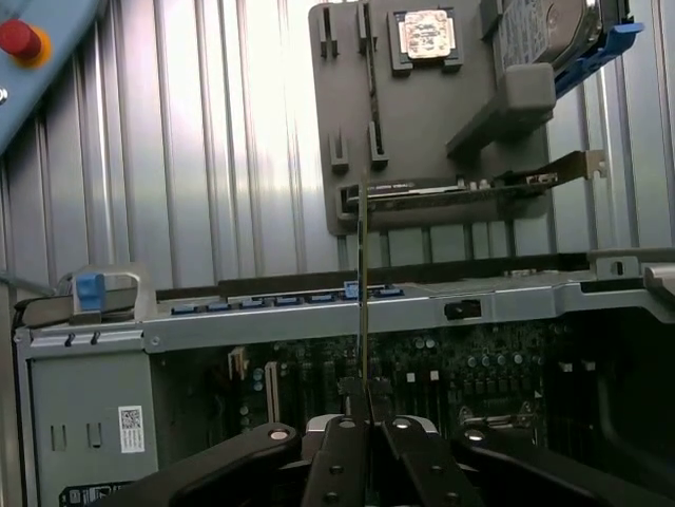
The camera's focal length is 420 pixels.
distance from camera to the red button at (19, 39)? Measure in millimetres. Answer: I'd estimate 336 mm.
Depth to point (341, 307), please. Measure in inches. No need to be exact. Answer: Its depth is about 9 in.
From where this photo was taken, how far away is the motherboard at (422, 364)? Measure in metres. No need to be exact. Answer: Roughly 0.37 m.
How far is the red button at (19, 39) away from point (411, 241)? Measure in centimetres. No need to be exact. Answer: Approximately 37 cm.
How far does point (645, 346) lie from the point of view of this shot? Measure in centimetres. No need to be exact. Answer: I'd say 31 cm.
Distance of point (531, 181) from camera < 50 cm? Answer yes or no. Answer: yes
